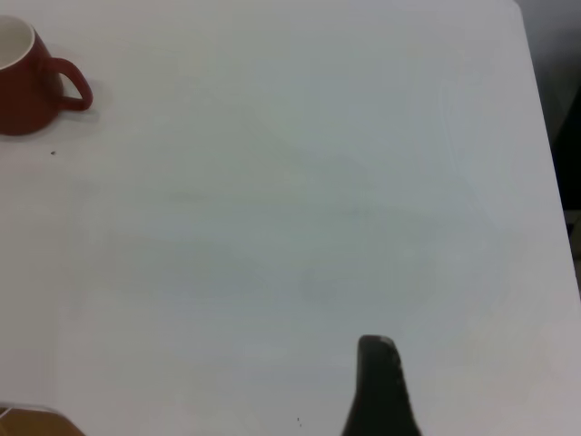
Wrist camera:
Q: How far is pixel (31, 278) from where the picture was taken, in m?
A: Estimated at 0.483 m.
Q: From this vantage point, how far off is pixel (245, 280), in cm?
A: About 48.7 cm.
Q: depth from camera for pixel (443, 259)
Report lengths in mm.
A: 503 mm, roughly.
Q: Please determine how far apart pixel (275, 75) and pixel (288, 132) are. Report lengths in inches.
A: Looks like 3.1 in.
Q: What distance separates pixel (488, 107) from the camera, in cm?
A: Roughly 59.2 cm from the viewpoint.
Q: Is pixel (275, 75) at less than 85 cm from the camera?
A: Yes
